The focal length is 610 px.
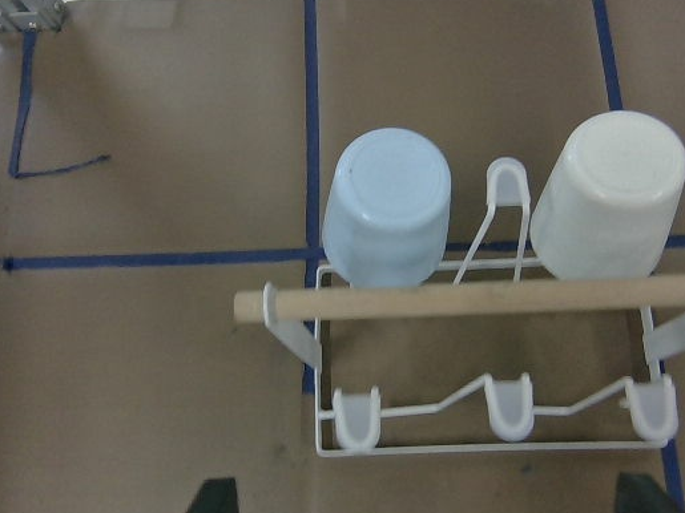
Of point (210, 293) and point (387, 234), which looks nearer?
point (387, 234)

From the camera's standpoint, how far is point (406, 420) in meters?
0.414

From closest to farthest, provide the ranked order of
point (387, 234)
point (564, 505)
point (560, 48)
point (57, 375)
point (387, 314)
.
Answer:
point (387, 314), point (387, 234), point (564, 505), point (57, 375), point (560, 48)

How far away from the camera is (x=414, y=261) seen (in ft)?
1.030

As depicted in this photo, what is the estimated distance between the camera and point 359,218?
293 mm

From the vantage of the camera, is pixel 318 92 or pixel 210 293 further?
pixel 318 92

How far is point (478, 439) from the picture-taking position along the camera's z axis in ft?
1.329

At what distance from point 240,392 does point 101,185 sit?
201 millimetres

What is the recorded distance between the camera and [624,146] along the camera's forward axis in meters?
0.297

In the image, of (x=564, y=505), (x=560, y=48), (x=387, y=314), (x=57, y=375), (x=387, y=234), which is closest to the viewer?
(x=387, y=314)

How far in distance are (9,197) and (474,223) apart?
1.194ft

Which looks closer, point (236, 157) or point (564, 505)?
point (564, 505)

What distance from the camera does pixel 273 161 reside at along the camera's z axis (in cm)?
48.5

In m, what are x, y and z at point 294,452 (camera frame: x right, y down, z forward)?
(-0.032, 0.133, 0.419)

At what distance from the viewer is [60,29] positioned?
54.3 cm

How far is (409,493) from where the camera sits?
0.401 meters

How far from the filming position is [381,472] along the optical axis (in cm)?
40.8

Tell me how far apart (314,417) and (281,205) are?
0.160m

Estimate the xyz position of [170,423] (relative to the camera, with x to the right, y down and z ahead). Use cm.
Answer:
(-11.9, 11.6, 43.5)

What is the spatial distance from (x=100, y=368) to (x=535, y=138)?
36.4 cm

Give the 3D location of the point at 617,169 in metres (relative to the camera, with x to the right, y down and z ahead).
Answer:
(0.135, -0.043, 0.294)

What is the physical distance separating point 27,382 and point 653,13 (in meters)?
0.559

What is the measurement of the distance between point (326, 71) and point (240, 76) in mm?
71
